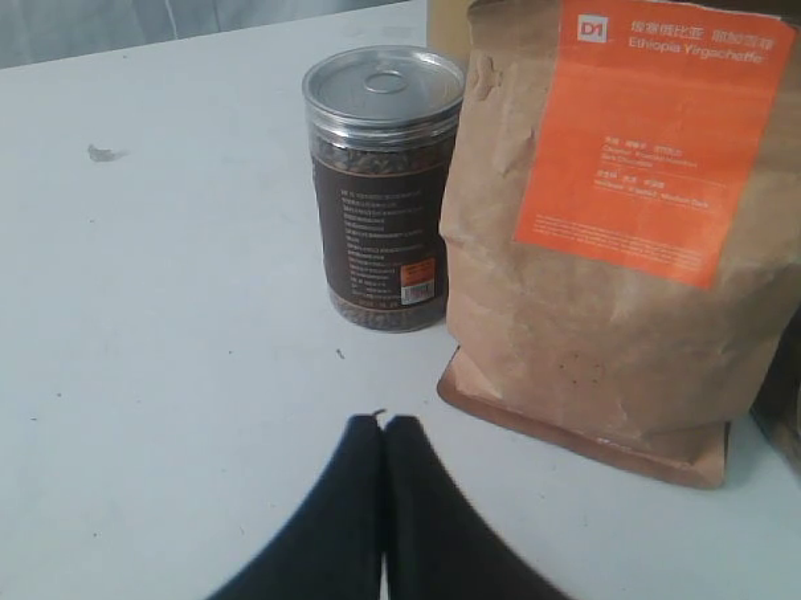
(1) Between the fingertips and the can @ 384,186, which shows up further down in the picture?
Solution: The fingertips
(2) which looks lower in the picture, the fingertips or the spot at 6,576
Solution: The spot at 6,576
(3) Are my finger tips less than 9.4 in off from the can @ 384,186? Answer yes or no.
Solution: Yes
